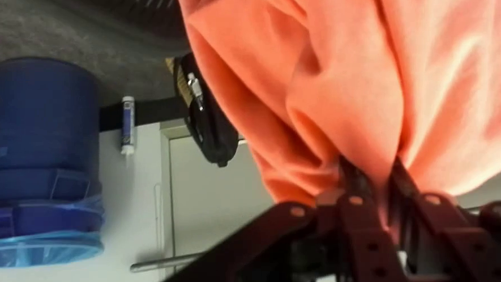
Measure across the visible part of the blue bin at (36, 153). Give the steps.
Actual size ≈ 99.9 cm
Edge pixels: (23, 58), (23, 266)
Size in pixels = 266 - 58 = 208 px
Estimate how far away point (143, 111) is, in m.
2.542
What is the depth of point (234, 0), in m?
0.180
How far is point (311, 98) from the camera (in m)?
0.159
